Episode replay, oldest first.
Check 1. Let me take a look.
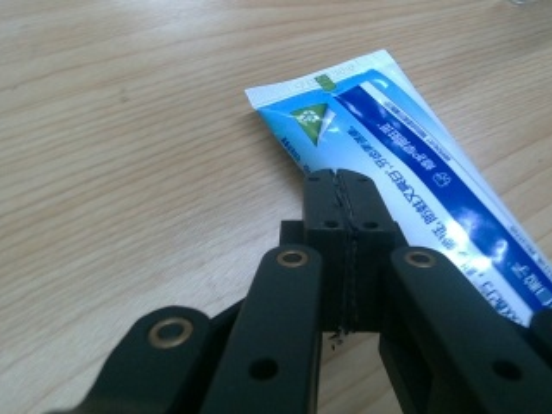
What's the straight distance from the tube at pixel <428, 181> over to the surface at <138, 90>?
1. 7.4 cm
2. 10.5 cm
2. 10.5 cm
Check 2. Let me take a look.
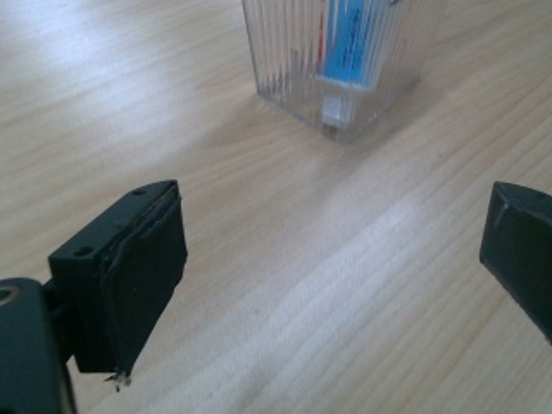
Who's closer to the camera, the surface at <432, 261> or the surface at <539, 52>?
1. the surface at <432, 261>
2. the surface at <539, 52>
1. the surface at <432, 261>
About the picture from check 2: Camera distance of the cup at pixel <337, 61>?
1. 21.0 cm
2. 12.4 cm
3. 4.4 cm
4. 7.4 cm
1. 21.0 cm
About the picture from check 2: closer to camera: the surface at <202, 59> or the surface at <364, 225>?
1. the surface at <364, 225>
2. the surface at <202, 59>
1. the surface at <364, 225>
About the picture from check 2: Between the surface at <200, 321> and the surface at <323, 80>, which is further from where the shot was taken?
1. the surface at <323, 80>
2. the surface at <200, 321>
1. the surface at <323, 80>
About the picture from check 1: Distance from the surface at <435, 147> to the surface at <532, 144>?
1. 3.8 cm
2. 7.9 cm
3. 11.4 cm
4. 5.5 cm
4. 5.5 cm
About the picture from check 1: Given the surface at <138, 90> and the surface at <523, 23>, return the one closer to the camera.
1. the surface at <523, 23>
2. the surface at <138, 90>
2. the surface at <138, 90>
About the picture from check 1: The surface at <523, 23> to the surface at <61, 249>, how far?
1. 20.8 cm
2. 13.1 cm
1. 20.8 cm
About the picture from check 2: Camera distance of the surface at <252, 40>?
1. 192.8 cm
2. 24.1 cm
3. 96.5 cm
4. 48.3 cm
2. 24.1 cm
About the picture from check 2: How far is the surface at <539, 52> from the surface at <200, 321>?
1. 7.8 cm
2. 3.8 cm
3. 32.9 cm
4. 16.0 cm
3. 32.9 cm
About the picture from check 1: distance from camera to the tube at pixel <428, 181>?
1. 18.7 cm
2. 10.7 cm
2. 10.7 cm
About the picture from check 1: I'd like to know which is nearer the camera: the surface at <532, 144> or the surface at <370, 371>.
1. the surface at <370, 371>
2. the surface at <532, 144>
1. the surface at <370, 371>
